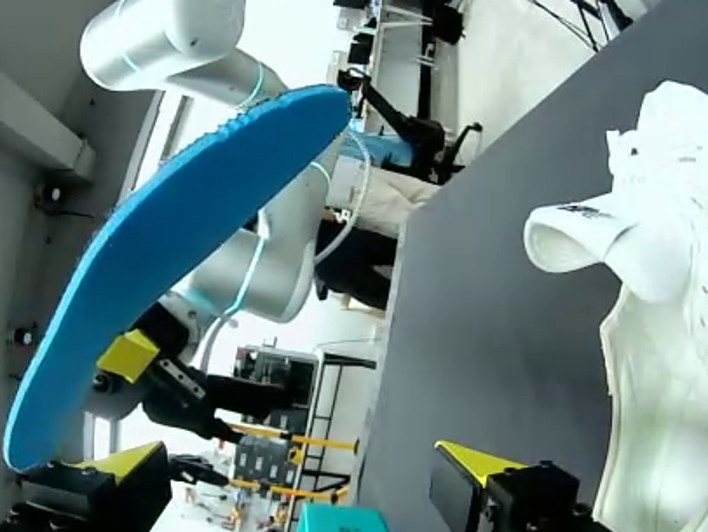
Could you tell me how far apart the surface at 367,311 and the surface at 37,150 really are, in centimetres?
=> roughly 282.5 centimetres
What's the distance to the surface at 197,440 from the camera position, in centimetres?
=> roughly 288.8 centimetres
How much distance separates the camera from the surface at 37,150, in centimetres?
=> roughly 178.5 centimetres
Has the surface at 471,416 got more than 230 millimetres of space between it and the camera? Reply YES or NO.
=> YES
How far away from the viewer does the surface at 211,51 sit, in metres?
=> roughly 0.306 metres
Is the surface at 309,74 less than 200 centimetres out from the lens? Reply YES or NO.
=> NO
